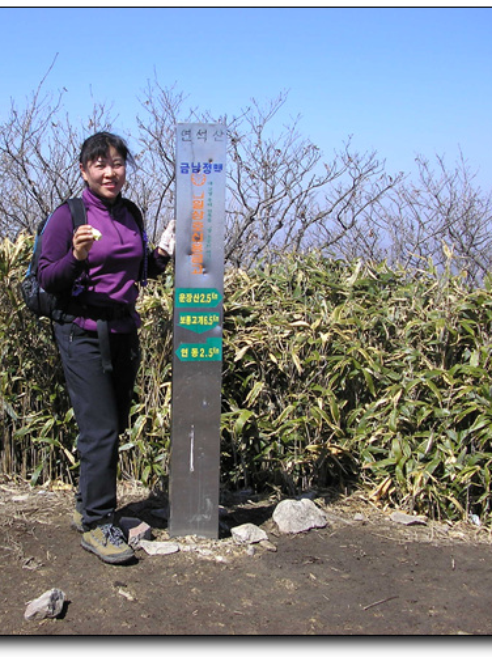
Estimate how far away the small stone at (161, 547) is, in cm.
350.4
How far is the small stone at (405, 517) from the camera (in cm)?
385.8
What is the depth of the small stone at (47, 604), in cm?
291.0
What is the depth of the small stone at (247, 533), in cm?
364.6
